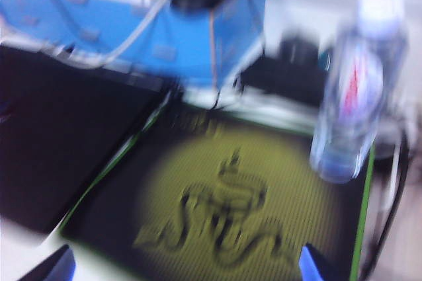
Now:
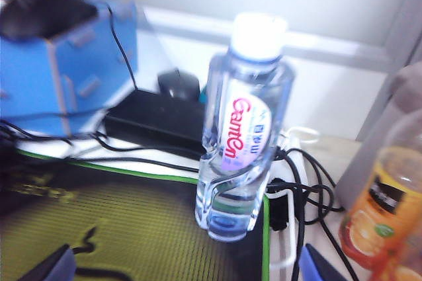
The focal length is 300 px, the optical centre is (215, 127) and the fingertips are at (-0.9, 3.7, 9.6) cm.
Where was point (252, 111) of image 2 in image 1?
[368, 79]
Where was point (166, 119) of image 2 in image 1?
[290, 80]
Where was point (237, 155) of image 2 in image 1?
[351, 115]
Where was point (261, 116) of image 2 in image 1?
[376, 84]
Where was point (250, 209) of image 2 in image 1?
[355, 160]
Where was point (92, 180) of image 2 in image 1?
[232, 126]
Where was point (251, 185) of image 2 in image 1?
[358, 140]
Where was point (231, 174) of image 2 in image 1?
[343, 130]
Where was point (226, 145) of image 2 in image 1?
[343, 107]
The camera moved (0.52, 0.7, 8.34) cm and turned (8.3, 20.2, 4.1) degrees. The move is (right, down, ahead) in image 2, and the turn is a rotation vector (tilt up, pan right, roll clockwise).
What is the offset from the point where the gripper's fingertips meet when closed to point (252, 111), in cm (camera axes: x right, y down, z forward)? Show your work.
Match in image 1: (368, 79)
Lens distortion: small, but the point shifts too little to triangulate reliably
Estimated depth: about 18.2 cm
Right of the camera = (x - centre x) * depth / focal length = (252 - 215) * 18.2 / 300 = 2.2 cm
Down from the camera = (y - centre y) * depth / focal length = (111 - 127) * 18.2 / 300 = -1.0 cm
From the fingertips = (right, down, depth) - fingertips = (2.2, -1.0, 18.2) - (-0.9, 3.7, 9.6) = (3.1, -4.7, 8.6) cm
Between the fingers? no
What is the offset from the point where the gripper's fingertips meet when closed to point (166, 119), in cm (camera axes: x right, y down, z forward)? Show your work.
Match in image 1: (290, 80)
Lens distortion: small, but the point shifts too little to triangulate reliably
Estimated depth: about 35.6 cm
Right of the camera = (x - centre x) * depth / focal length = (166 - 215) * 35.6 / 300 = -5.8 cm
Down from the camera = (y - centre y) * depth / focal length = (119 - 127) * 35.6 / 300 = -0.9 cm
From the fingertips = (right, down, depth) - fingertips = (-5.8, -0.9, 35.6) - (-0.9, 3.7, 9.6) = (-4.9, -4.6, 26.0) cm
Between the fingers? no
